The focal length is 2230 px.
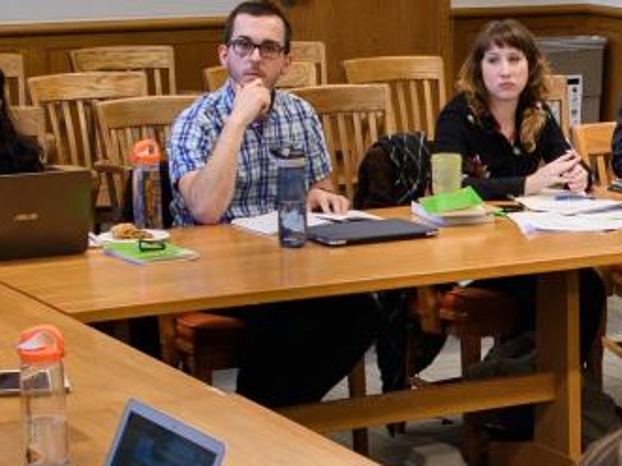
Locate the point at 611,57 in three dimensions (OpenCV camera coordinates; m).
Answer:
(1.36, -0.80, 10.06)

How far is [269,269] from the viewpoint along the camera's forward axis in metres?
4.70

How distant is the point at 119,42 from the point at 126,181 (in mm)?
2848

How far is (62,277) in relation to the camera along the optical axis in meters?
4.66

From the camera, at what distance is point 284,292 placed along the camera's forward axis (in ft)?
14.8

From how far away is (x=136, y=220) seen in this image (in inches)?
219

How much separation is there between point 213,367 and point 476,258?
0.76m

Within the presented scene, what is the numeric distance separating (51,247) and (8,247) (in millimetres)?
94

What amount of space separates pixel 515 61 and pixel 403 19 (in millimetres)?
4200

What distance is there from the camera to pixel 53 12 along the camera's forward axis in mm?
9147

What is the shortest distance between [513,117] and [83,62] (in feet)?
10.6

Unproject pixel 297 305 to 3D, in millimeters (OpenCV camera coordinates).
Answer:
(-24, 164, 5131)

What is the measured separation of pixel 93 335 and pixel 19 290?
486 millimetres

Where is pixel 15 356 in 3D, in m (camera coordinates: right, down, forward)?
(-0.49, 0.21, 3.92)

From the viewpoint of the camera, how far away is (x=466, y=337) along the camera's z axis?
18.4 feet

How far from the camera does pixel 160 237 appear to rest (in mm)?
4913

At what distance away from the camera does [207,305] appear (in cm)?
444

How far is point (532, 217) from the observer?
17.3ft
